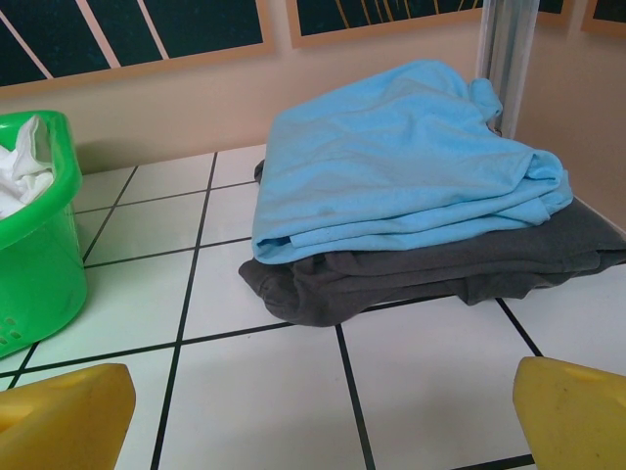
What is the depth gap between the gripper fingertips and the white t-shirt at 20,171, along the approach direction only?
237mm.
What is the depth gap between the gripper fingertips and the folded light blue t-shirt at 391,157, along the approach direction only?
215mm.
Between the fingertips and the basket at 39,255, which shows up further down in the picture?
The fingertips.
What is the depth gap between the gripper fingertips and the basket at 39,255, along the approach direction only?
127mm.
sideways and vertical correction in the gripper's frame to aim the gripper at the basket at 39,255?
162mm left, then 36mm down.
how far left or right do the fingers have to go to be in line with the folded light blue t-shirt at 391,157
56mm right.
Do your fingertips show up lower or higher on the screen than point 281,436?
Higher.
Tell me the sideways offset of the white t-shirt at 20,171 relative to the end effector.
244mm left.
